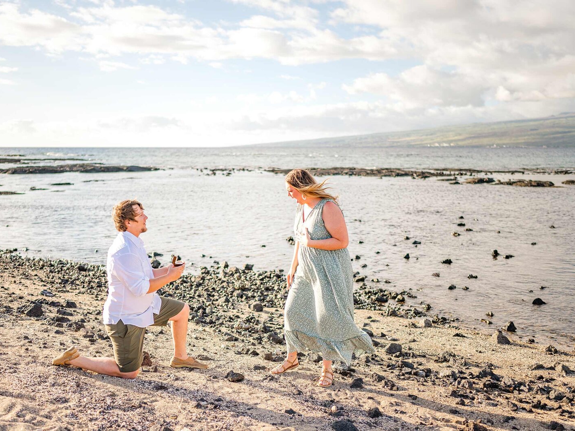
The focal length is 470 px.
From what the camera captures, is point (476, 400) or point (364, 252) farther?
point (364, 252)

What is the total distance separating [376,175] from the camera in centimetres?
5895

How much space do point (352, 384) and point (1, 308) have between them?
658 cm

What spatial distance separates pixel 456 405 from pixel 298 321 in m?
2.13

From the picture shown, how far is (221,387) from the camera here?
5.89 meters

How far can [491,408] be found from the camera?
560 cm

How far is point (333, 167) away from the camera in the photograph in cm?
7476

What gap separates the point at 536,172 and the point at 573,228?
1855 inches

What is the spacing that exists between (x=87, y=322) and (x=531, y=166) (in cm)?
8294

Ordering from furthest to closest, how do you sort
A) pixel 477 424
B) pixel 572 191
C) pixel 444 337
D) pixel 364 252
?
pixel 572 191
pixel 364 252
pixel 444 337
pixel 477 424

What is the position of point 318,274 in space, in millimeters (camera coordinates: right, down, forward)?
(388, 742, 5954)

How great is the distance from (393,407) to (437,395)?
0.73 m

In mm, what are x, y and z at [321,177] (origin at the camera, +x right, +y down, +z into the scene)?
(4319, -4746, 59255)

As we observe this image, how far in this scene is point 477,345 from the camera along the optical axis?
807 cm

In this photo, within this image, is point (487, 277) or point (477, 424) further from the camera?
point (487, 277)

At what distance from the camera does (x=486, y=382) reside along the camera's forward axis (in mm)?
6210

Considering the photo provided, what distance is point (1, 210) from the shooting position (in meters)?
26.4

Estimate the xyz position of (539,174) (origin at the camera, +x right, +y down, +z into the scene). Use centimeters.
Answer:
(3172, -517, 5945)

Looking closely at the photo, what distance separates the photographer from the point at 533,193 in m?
37.3

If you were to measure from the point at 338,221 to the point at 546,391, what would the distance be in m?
3.51

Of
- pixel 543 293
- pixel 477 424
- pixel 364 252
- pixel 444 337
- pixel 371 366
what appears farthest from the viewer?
pixel 364 252

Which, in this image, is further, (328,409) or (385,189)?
(385,189)

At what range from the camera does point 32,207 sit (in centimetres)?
2801
